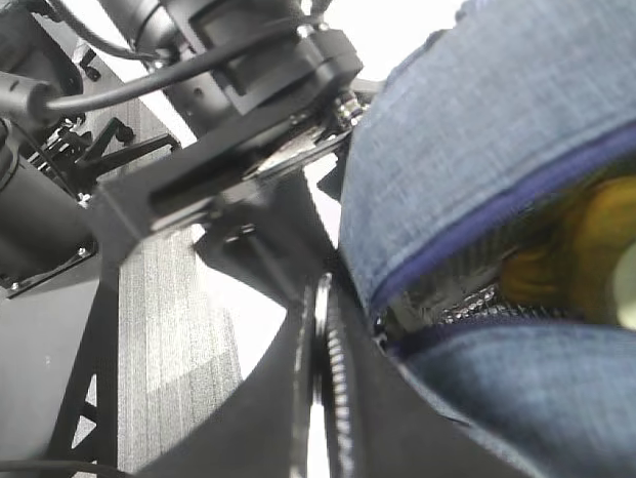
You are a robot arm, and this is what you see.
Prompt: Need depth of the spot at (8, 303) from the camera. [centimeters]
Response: The camera is 48.0 centimeters from the spot at (8, 303).

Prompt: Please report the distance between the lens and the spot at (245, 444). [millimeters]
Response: About 66 millimeters from the camera.

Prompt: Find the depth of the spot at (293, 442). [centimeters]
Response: About 6.6 centimeters from the camera.

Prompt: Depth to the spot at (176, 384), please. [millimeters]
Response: I'd estimate 1344 millimeters.

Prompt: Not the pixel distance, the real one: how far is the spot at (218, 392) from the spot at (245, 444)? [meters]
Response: Close to 1.273 meters.

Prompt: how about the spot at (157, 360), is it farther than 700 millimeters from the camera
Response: Yes.

